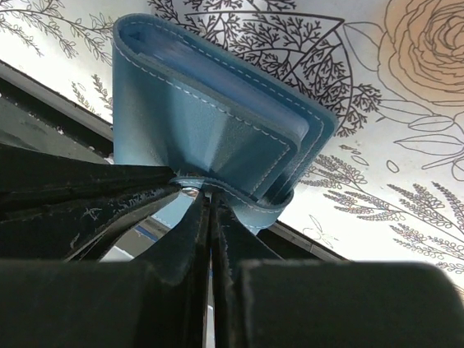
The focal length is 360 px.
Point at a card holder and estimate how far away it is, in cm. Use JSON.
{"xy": [213, 121], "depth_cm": 11.5}
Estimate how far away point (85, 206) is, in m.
0.102
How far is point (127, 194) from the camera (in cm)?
11.9
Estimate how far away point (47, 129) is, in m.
0.223
